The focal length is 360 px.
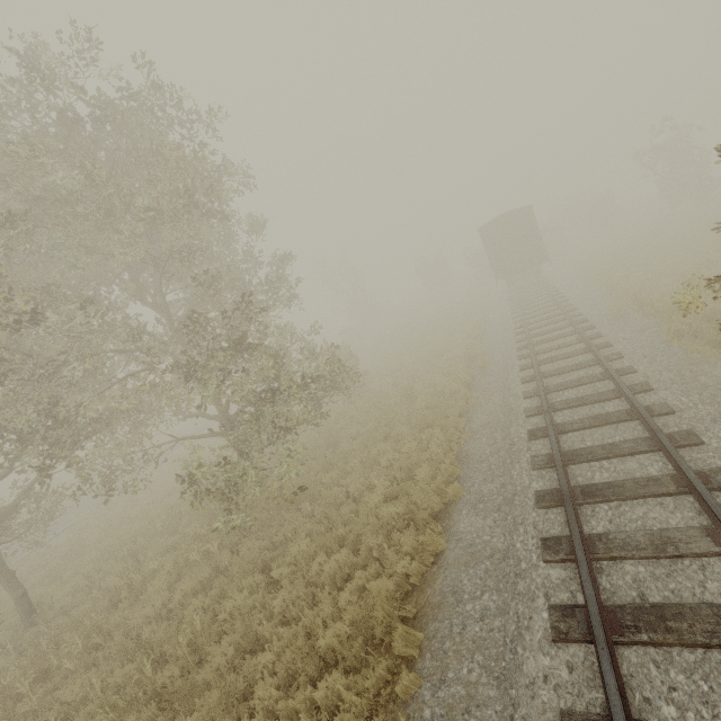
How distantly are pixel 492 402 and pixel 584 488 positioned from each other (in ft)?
15.6

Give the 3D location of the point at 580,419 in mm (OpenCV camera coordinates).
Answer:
(4503, 1209, 7371)

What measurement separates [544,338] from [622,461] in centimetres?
776

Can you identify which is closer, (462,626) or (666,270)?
(462,626)

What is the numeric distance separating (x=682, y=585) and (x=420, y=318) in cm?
3190

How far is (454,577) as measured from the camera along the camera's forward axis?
17.6 ft

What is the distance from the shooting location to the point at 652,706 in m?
3.10

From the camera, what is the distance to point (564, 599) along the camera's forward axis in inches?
167

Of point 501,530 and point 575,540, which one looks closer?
point 575,540

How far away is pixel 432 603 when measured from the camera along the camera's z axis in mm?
5273

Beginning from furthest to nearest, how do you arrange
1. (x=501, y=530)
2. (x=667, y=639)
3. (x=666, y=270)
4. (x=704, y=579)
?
(x=666, y=270), (x=501, y=530), (x=704, y=579), (x=667, y=639)

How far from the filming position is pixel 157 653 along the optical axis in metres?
6.59

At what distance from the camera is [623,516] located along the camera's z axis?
494cm

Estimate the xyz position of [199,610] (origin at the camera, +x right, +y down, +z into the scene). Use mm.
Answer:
(-3293, 5118, 7395)

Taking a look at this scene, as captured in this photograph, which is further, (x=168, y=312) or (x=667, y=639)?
(x=168, y=312)

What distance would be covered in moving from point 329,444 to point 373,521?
608 centimetres

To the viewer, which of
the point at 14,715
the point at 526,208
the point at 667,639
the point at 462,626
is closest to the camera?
the point at 667,639

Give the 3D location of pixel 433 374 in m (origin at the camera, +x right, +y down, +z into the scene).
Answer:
(3.14, 0.61, 15.56)

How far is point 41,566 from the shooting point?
13992 mm

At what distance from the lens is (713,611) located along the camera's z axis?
3.50 m

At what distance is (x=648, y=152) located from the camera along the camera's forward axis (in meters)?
26.7

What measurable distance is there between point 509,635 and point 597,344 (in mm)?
8929

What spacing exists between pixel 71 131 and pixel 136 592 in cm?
1129
